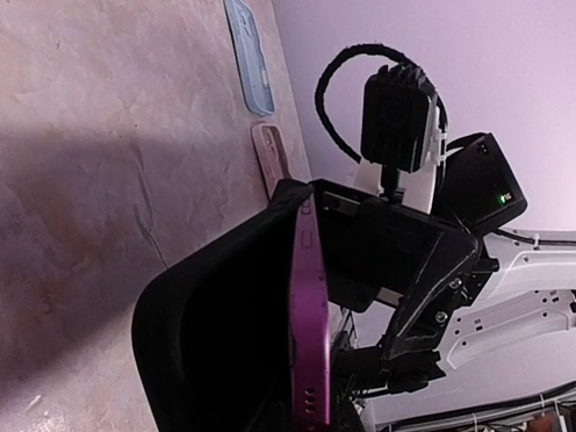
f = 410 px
The camera sees the spot at pixel [303, 299] at a depth of 3.2 inches.
Between the spot at pixel [92, 58] and the spot at pixel [420, 386], the one more in the foreground is the spot at pixel [92, 58].
The camera sees the spot at pixel [317, 78] at a depth of 29.8 inches.
The actual distance between the spot at pixel [303, 299] and the spot at pixel [420, 386] is close to 19.3 inches.
